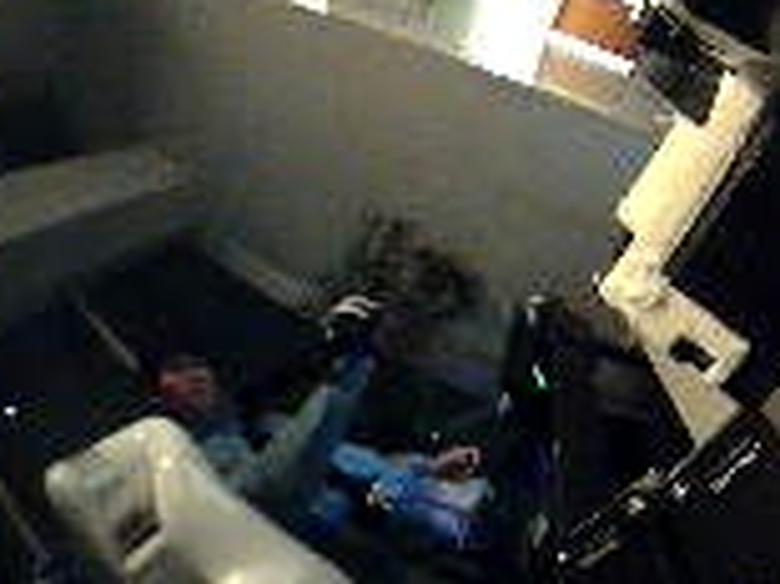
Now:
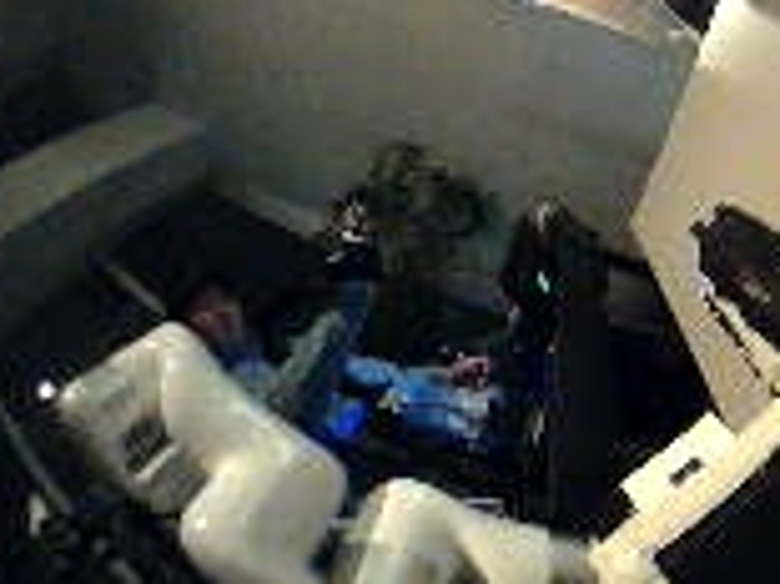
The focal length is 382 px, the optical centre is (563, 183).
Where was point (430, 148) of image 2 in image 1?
[417, 224]
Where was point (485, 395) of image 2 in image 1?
[474, 486]
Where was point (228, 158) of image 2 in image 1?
[213, 213]
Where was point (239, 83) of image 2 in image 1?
[229, 139]
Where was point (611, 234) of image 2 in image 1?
[603, 323]
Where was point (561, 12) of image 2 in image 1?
[551, 95]
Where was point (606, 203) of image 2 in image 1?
[594, 290]
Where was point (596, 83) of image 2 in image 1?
[586, 166]
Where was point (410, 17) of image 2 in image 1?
[406, 92]
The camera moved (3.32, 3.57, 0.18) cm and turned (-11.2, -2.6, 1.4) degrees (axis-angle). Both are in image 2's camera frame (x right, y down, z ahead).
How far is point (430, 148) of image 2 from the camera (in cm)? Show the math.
In image 1: (417, 224)
Lens distortion: small
Corrected for the turn = (417, 224) rotated by (11.2, 2.6, -1.4) degrees = (437, 152)
Parallax in x = 437 − 430 = 7 px, too small to triangulate
Depth by eye ≈ 206.4 cm
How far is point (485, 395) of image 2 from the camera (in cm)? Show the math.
In image 1: (474, 486)
Lens distortion: too large to triangulate
Depth by eye ≈ 92.5 cm
